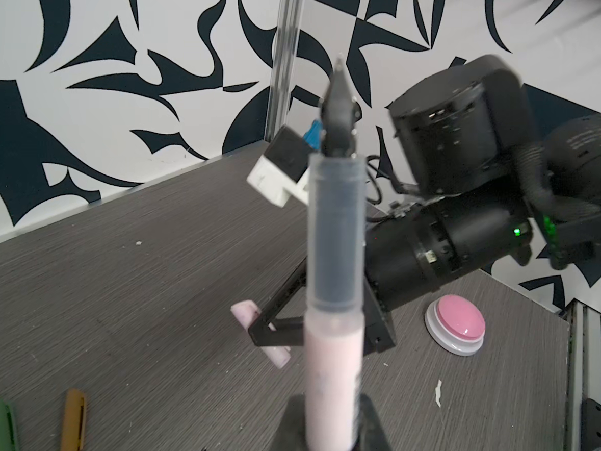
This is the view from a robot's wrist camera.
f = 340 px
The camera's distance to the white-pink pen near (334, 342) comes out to 63 mm.
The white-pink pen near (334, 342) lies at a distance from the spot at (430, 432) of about 408 mm.
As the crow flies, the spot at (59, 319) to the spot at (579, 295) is 807 mm.
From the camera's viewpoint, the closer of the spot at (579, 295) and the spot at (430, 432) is the spot at (430, 432).
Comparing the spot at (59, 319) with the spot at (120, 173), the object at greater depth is the spot at (120, 173).
